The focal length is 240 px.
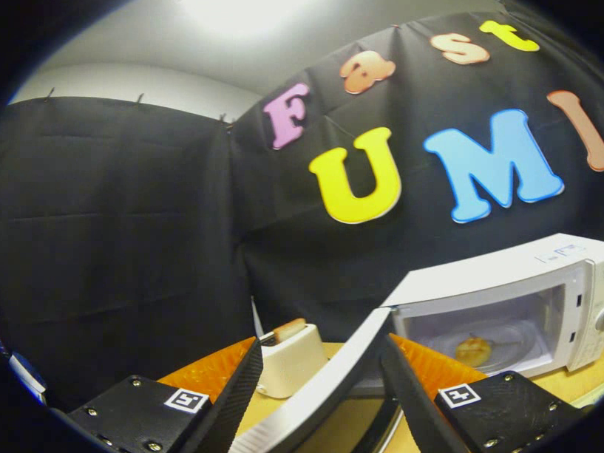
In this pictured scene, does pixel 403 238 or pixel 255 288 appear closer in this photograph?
pixel 403 238

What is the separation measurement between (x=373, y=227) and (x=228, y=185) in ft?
2.454

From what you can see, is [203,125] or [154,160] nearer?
[154,160]

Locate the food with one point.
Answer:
(473,351)

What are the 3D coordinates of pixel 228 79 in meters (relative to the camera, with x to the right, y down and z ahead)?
(-0.765, -1.707, 1.925)

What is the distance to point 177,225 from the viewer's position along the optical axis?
2.931 feet

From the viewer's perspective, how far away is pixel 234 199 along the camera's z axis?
1.114 metres

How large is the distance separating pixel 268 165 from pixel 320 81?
1.602 feet

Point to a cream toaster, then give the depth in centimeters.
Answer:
(290,359), 45.7 centimeters

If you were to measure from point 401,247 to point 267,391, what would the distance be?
1.804ft

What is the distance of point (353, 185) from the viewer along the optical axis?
29.24 inches

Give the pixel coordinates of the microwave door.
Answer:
[316, 405]

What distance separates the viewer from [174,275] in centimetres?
81.8

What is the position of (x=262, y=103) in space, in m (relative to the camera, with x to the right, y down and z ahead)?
(-0.217, -0.734, 1.092)

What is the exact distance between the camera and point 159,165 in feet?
2.994

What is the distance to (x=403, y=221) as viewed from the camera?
635 mm

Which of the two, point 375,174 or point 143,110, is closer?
point 375,174

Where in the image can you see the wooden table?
(589,379)

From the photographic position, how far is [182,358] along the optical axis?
2.285 ft

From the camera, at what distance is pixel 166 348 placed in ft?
2.217

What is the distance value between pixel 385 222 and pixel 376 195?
98 millimetres
